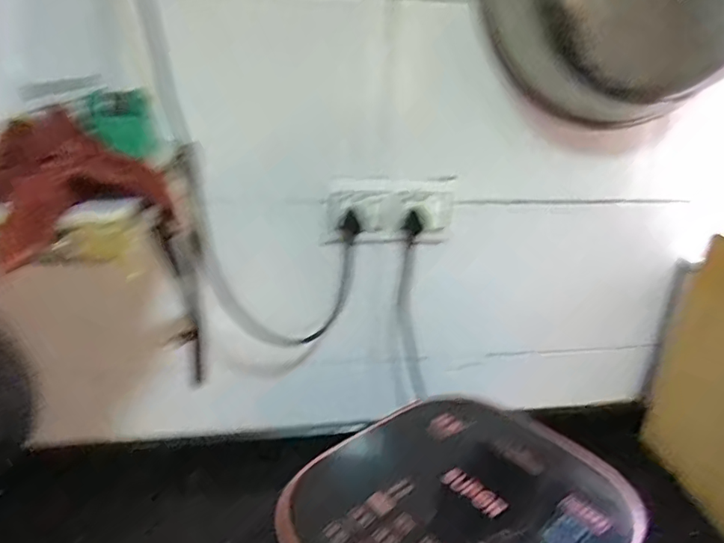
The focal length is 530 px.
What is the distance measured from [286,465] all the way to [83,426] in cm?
29.4

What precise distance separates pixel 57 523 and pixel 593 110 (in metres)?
0.870

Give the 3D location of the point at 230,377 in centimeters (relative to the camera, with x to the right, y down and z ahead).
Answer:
(-18.7, 15.1, 76.2)

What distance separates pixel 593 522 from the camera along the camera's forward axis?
0.454 meters

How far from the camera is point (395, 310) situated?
75.4 centimetres

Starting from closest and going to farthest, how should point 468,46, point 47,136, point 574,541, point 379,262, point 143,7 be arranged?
point 47,136 < point 574,541 < point 143,7 < point 468,46 < point 379,262

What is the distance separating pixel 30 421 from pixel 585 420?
0.815 metres

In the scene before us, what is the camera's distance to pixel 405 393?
2.584 ft

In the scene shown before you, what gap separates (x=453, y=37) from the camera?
2.179 ft

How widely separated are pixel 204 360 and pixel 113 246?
0.453 m

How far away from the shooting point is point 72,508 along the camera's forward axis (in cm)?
73.8

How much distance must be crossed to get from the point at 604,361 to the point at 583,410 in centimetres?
8.8

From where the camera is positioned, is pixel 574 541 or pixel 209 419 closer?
pixel 574 541

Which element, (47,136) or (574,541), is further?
(574,541)

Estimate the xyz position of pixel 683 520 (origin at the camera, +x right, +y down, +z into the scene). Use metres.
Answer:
(0.435, 0.337, 0.725)

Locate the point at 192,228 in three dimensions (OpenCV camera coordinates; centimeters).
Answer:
(-18.8, -4.8, 59.5)

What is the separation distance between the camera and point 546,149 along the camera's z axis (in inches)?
29.32

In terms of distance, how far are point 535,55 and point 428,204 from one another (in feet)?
0.699

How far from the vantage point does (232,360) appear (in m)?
0.747

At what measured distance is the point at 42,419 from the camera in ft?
2.371

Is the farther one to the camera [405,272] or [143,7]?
[405,272]

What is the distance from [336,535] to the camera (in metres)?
0.427

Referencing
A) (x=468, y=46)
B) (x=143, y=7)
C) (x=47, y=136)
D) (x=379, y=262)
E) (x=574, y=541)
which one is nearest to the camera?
(x=47, y=136)
